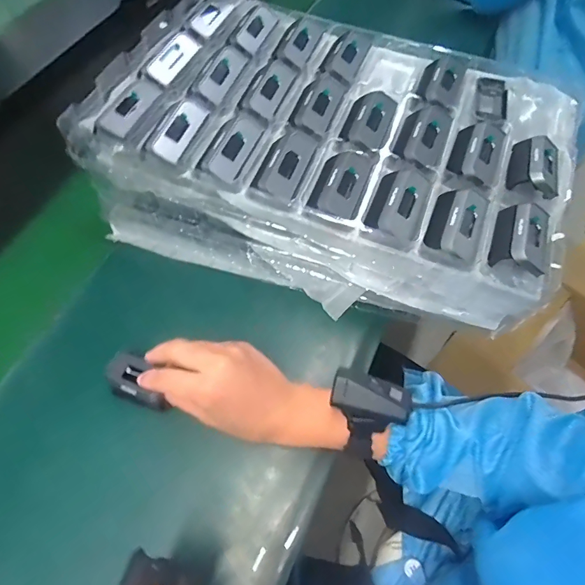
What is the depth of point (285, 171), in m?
0.390
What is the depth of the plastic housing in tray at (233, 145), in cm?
40.7
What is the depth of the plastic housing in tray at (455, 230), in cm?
38.6
